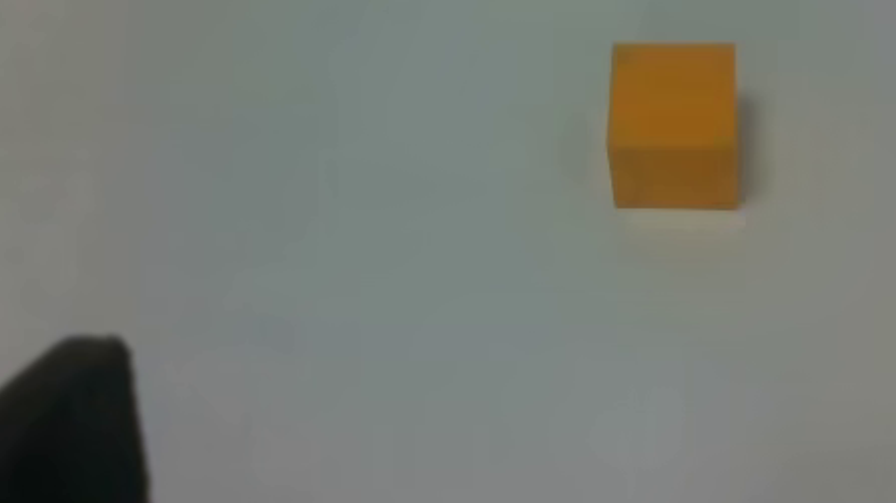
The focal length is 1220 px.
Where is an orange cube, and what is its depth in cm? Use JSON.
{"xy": [670, 121], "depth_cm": 37.8}
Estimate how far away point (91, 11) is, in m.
0.492
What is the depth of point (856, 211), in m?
0.389
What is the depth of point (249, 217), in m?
0.419
